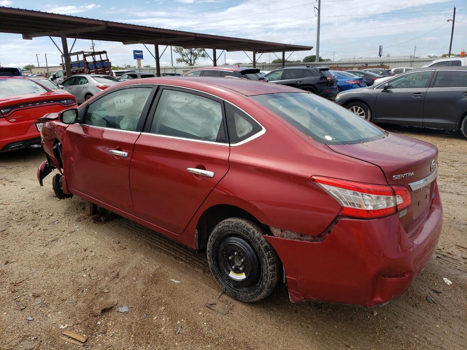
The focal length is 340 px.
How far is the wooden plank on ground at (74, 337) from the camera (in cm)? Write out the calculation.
Edges: (62, 331), (86, 341)
Actual size ~ 17.0 cm
Size in pixels = sqrt((86 - 62)**2 + (341 - 331)**2) = 26 px
Distance = focal length * actual size / size in pixels = 340 * 17.0 / 26 = 222.3 cm
